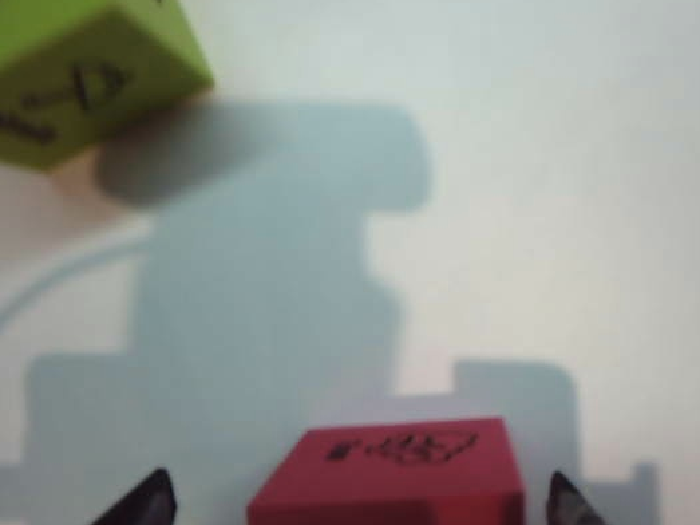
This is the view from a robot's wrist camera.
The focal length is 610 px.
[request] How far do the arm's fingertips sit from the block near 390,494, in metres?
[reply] 0.017 metres
